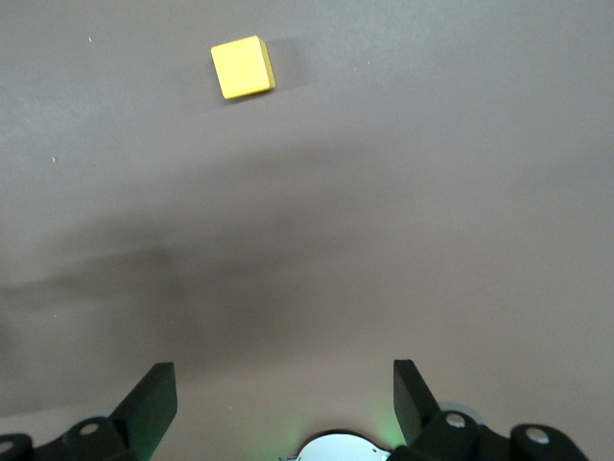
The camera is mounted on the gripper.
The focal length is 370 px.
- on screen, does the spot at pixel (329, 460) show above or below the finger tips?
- below
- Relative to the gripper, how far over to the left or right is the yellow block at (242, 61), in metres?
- left by 0.054 metres
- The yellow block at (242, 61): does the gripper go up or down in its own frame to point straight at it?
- up
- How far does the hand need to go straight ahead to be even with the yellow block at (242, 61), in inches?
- ~9.2 inches
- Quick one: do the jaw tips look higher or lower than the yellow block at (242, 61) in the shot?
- lower
